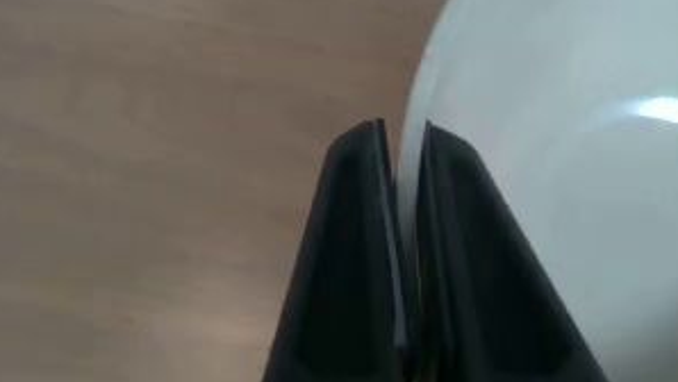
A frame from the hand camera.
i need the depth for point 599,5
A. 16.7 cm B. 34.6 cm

A

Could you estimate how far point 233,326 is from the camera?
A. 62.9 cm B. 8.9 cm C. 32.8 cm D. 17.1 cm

D

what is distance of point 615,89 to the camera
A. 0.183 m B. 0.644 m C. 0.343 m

A

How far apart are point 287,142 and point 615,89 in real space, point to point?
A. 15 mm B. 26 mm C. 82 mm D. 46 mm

C

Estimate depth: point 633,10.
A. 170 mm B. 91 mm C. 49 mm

A

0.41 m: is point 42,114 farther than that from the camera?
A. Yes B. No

B

